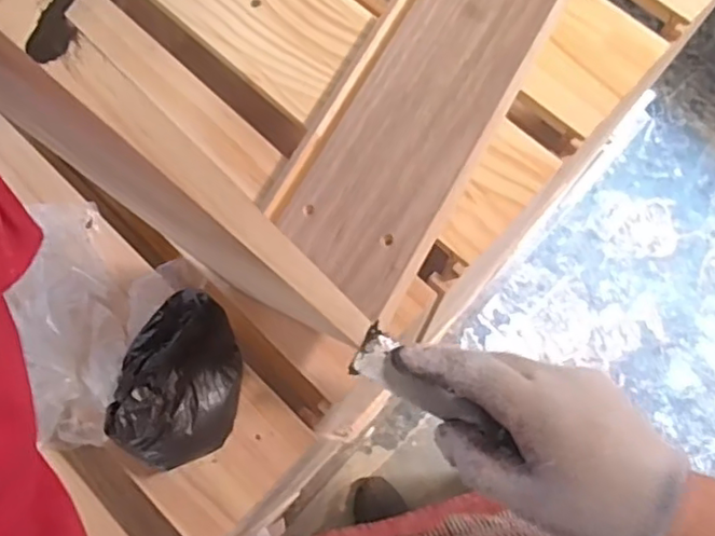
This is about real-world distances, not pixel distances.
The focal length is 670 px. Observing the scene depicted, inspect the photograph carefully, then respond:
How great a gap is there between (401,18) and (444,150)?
0.123 metres

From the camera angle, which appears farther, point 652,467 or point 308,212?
point 308,212

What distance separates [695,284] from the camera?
145.6cm

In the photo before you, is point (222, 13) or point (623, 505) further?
point (222, 13)

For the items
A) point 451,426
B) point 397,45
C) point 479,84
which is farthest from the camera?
point 397,45

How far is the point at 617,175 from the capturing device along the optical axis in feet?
4.979

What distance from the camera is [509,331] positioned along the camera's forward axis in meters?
1.392

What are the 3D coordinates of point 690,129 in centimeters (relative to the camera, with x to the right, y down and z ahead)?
(76.3, -31.8, 157.0)

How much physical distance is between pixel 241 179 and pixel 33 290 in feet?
0.482

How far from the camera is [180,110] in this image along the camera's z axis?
0.463 metres

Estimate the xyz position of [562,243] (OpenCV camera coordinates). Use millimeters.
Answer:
(437, -54, 1459)

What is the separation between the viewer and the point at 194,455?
400 mm

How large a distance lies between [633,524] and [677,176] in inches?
54.39

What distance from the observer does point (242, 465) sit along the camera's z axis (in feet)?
1.332

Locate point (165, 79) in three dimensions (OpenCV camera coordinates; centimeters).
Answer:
(-13.7, -13.5, 47.0)

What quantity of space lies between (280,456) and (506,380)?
155mm

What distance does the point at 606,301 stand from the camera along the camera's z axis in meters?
1.443

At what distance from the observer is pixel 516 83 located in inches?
15.62

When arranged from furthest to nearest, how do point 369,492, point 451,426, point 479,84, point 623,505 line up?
point 369,492
point 479,84
point 451,426
point 623,505

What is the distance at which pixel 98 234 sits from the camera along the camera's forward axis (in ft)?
1.391

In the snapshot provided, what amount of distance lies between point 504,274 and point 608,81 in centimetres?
82.2

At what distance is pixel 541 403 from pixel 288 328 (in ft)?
0.539

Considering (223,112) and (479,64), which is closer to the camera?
(479,64)
